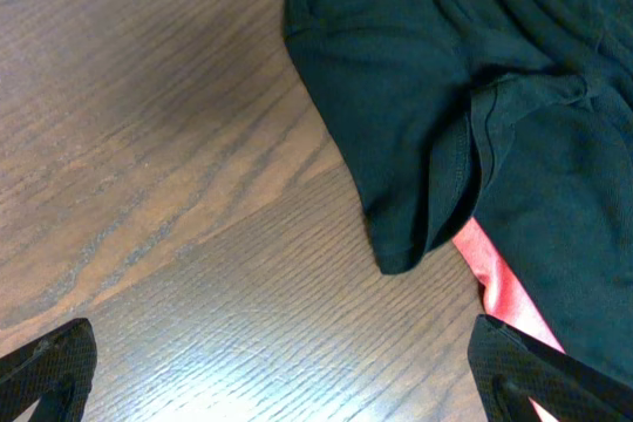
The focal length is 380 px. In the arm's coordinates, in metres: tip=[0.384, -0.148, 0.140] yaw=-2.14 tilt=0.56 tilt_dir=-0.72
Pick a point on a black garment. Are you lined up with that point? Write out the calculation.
Black garment: at (484, 97)
Where the gripper would land: (259, 292)
Offset right in the image: about 0.137 m
Offset up in the image: about 0.121 m
Image right, in the arm's axes = (cos(yaw), sin(yaw)) = (cos(-2.14), sin(-2.14)) = (-0.539, -0.842)
Image up, in the arm's axes = (-sin(yaw), cos(yaw)) = (0.842, -0.539)
Move = offset right * image right + offset up * image up = 0.137 * (-0.539, -0.842) + 0.121 * (0.842, -0.539) = (0.028, -0.181) m
Target = tip + move = (0.384, -0.148) + (0.028, -0.181) = (0.412, -0.329) m
Distance to move = sqrt(0.028^2 + (-0.181)^2) = 0.183 m
Lined up (within 0.02 m)? 0.183 >= 0.02, so no
